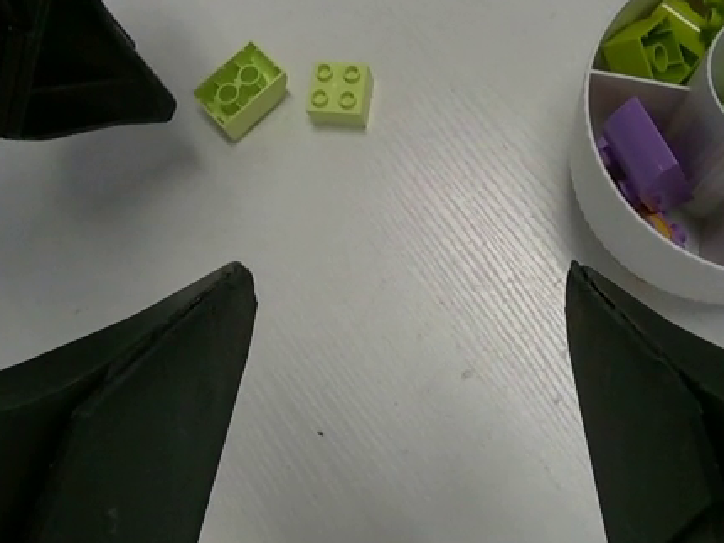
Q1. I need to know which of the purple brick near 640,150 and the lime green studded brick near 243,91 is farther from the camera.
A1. lime green studded brick

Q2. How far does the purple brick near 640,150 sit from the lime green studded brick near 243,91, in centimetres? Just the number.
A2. 23.4

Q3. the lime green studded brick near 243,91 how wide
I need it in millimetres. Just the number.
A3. 49

